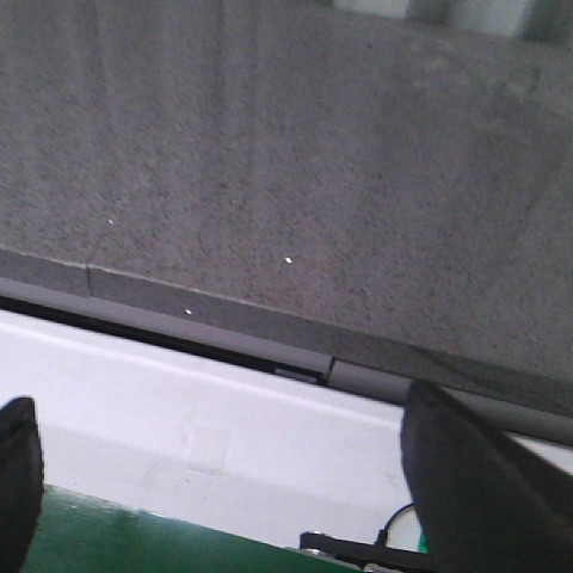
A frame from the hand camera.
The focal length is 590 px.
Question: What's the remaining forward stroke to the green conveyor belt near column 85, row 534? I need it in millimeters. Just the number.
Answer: 188

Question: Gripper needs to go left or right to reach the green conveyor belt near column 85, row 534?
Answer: left

